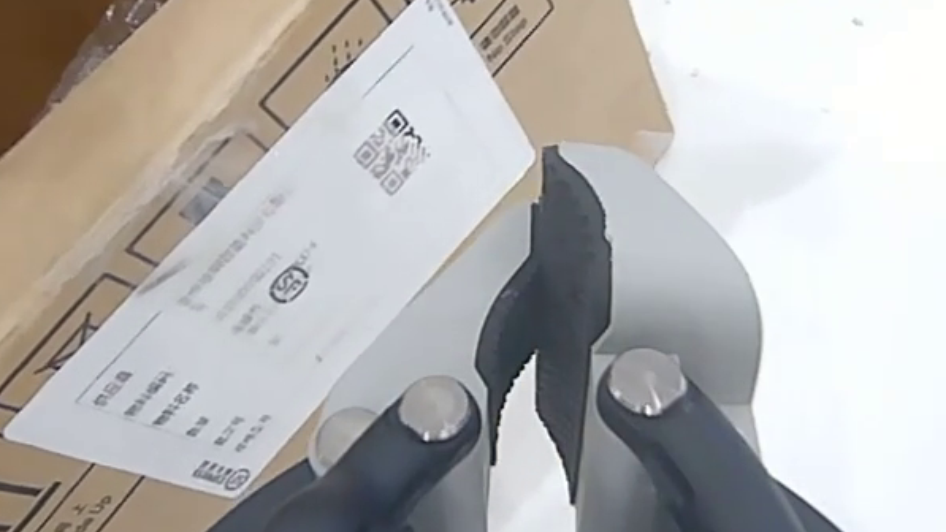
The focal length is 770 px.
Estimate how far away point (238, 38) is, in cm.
15.2
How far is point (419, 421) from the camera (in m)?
0.087
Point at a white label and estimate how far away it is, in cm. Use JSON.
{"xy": [236, 339], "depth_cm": 17.6}
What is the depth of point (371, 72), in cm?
16.6
